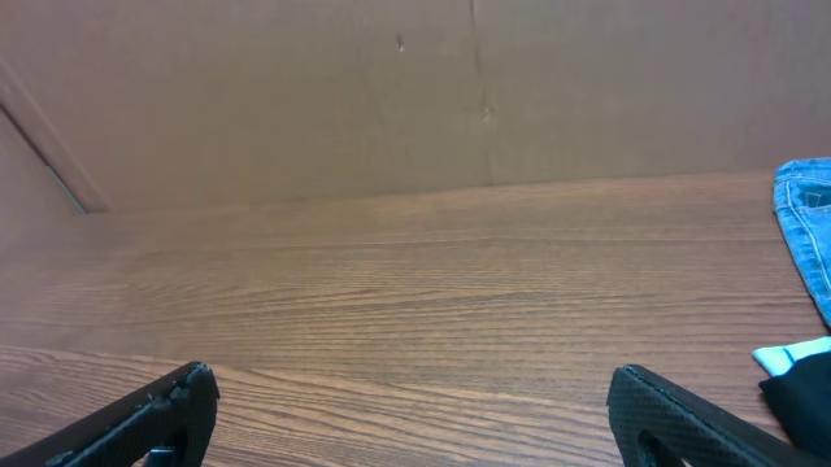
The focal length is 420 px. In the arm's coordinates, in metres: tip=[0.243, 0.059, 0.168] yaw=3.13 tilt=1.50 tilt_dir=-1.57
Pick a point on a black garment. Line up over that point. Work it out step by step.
Black garment: pixel (804, 395)
Going straight down, the gripper lands: below the picture
Offset right in the picture: about 0.194 m
Offset up in the picture: about 0.096 m
Picture right, in the arm's axes = (cos(yaw), sin(yaw)) = (cos(3.13), sin(3.13)) = (-1.000, 0.012)
Picture up, in the arm's axes = (-sin(yaw), cos(yaw)) = (-0.012, -1.000)
Move = offset right * picture right + offset up * picture up = 0.194 * (-1.000, 0.012) + 0.096 * (-0.012, -1.000) = (-0.195, -0.094) m
Goal = tip + move = (0.243, 0.059) + (-0.195, -0.094) = (0.048, -0.035) m
Length of the move = sqrt((-0.195)^2 + (-0.094)^2) = 0.216 m
Lined up before the move (within 0.02 m)? 0.216 >= 0.02, so no
